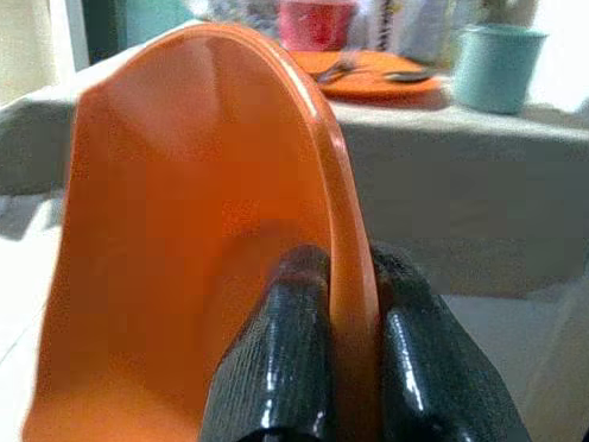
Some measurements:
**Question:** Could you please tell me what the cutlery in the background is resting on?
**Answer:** The cutlery is resting on an orange plate.

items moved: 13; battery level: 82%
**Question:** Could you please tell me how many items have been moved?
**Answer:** 13 items have been moved.

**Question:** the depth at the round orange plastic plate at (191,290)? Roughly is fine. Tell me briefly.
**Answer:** The depth of the round orange plastic plate at (191,290) is 20 cm.

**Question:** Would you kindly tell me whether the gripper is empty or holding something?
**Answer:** Holding something

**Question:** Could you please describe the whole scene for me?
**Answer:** A dark, shiny two-fingered gripper is holding a smooth orange item, which looks like a plate, close to the camera. Behind it is a pale surface with a few tableware items on it, and the background is slightly blurry.

